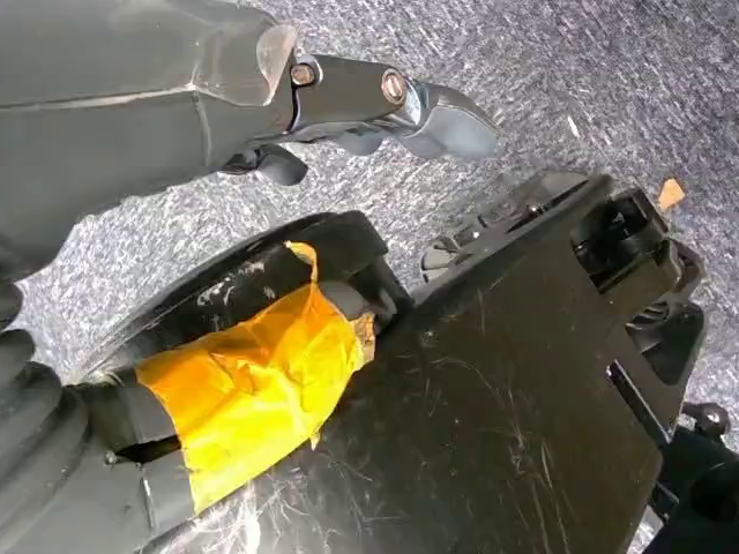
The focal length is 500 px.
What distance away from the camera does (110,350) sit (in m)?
0.109

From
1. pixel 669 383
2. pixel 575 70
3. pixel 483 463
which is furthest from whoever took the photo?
pixel 575 70

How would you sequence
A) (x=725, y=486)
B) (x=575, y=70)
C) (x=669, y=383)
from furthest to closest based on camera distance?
1. (x=575, y=70)
2. (x=725, y=486)
3. (x=669, y=383)

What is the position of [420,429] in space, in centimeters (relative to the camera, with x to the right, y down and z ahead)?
(1.2, 3.6, 11.7)

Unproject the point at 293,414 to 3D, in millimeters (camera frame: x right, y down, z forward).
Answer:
(-13, 25, 88)

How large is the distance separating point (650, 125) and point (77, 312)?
2.621ft

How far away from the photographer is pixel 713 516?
8.80 inches

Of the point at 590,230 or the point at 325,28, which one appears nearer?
the point at 590,230

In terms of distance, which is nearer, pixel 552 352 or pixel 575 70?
pixel 552 352

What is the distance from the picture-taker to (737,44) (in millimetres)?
388

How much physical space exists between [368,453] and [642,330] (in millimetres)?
129

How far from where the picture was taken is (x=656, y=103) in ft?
1.373

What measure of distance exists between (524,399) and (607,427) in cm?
3.3

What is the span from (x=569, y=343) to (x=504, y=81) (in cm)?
37.4

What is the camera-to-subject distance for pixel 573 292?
0.160m

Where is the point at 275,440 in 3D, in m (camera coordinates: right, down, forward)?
(-0.016, 0.029, 0.087)

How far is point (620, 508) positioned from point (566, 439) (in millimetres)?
26

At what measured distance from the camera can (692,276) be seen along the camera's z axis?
0.191 m

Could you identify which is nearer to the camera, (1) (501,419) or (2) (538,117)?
(1) (501,419)

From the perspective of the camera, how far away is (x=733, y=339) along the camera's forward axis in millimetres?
446

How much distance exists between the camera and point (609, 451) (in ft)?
0.465

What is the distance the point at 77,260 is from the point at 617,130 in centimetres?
72.5

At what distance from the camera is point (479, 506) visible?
0.117 metres
